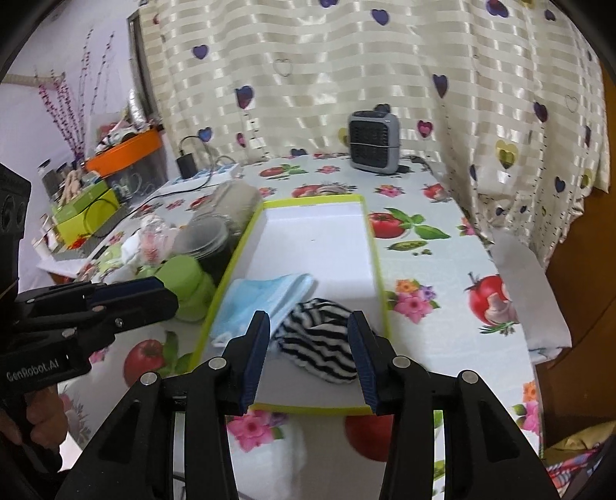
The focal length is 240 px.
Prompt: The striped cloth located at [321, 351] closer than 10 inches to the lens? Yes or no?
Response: yes

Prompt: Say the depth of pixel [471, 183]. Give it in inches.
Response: Its depth is about 17.3 inches.

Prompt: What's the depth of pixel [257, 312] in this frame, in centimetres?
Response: The depth is 11.5 centimetres.

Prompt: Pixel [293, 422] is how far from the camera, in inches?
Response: Roughly 5.8 inches.

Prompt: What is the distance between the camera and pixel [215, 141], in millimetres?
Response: The depth is 611 millimetres.

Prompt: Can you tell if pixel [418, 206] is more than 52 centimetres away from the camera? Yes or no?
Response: no

